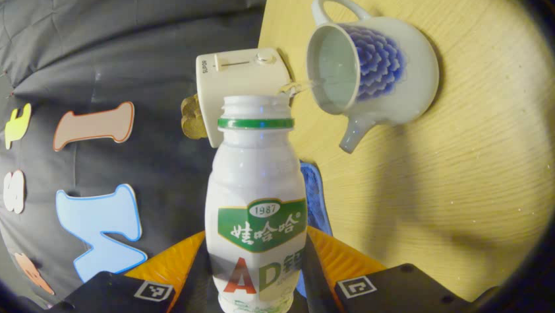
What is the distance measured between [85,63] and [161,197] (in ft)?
2.048

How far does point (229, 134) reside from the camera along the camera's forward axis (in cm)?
9.6

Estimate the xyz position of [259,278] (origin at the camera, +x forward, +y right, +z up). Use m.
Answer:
(0.098, -0.008, -0.076)

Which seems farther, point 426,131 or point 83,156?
point 83,156

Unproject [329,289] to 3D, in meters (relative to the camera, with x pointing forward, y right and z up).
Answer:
(0.070, 0.023, -0.063)

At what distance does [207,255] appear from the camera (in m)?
0.106

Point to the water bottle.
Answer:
[256, 208]

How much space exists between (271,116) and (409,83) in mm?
86

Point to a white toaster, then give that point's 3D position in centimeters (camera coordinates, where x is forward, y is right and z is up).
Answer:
(239,76), at (33.0, -6.2, 15.1)

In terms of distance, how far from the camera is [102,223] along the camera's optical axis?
37.4 centimetres

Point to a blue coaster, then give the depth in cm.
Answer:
(314, 195), 34.9 cm

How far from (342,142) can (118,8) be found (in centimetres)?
76.8

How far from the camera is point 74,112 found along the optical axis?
0.441 meters

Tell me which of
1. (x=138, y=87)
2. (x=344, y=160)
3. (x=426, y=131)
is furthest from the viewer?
(x=138, y=87)

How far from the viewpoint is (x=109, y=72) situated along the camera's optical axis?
49.3cm

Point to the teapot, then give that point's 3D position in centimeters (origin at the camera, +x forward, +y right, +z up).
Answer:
[371,70], at (9.7, 5.1, 5.0)

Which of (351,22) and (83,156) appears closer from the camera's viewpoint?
(351,22)

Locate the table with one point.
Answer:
(453,175)

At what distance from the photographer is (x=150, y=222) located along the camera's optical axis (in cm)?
41.9

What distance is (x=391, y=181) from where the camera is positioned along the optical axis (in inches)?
7.19

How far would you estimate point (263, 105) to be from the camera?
0.094 metres

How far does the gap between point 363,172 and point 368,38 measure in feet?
0.565
